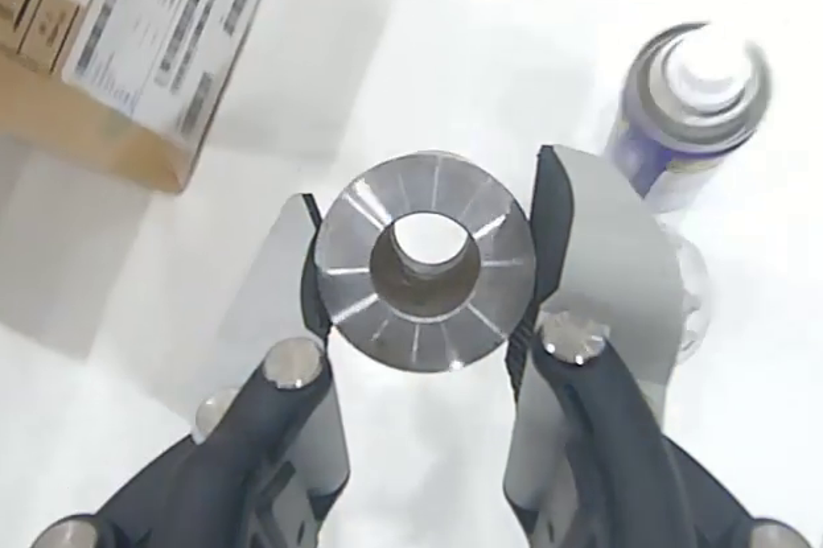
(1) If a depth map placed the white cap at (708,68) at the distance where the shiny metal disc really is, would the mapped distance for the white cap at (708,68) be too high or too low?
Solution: too low
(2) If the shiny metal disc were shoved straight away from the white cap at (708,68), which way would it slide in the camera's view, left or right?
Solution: left
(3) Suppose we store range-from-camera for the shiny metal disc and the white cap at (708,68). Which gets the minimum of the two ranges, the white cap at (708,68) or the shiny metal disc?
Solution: the shiny metal disc
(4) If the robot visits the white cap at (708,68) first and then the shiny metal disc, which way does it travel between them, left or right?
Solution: left
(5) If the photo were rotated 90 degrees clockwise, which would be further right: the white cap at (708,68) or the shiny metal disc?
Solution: the white cap
